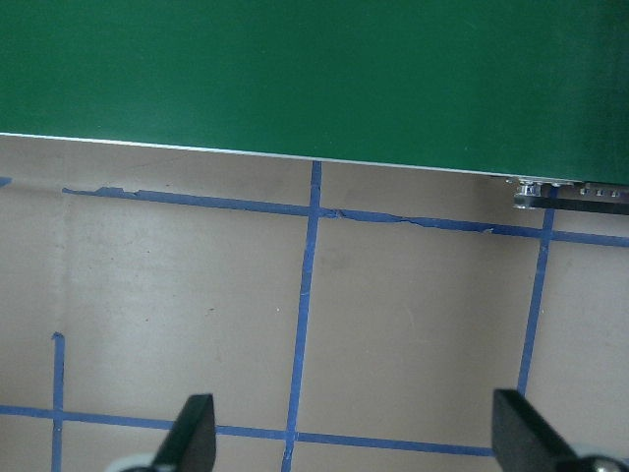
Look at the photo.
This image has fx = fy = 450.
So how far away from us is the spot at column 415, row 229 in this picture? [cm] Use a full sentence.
The estimated depth of the spot at column 415, row 229 from the camera is 45.6 centimeters.
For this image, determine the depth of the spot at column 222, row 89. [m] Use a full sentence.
The spot at column 222, row 89 lies at roughly 0.369 meters from the camera.
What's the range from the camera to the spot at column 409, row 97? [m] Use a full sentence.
Along the camera's viewing axis, the spot at column 409, row 97 is 0.371 meters out.
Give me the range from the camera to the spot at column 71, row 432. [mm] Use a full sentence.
The spot at column 71, row 432 appears at a camera distance of 477 millimeters.
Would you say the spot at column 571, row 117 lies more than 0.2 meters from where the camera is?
yes
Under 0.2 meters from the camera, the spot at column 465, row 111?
no
